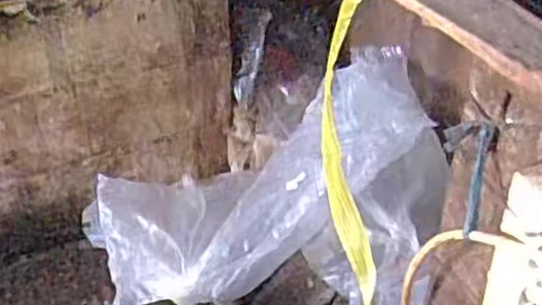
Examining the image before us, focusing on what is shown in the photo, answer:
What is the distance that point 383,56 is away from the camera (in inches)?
65.07

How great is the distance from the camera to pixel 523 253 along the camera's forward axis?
2.006 feet

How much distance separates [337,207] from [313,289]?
0.679 meters

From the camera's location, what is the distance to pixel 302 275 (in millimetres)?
1554

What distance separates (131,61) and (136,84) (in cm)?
6.3

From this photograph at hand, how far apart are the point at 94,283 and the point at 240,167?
468 millimetres

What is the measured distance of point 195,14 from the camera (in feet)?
5.520

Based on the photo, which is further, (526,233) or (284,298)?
(284,298)

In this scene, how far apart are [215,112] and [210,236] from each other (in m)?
0.350

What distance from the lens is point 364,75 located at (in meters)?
1.596

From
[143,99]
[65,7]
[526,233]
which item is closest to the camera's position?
[526,233]

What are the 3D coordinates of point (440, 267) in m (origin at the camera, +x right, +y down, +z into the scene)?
(0.175, 0.119, 0.757)

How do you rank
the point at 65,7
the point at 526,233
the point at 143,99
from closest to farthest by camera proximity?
the point at 526,233
the point at 65,7
the point at 143,99

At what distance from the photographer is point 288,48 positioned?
182.5cm

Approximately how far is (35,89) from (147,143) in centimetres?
32.1

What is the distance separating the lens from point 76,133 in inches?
67.63

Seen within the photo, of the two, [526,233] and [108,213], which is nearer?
[526,233]

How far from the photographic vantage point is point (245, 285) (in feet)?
5.029

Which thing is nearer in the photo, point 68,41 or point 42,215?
point 68,41

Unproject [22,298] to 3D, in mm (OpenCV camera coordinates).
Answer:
(-587, 345, 1728)

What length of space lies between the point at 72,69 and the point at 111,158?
0.274 meters

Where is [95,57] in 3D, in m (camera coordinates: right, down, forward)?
(-0.385, -0.208, 1.619)

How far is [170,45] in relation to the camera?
66.48 inches
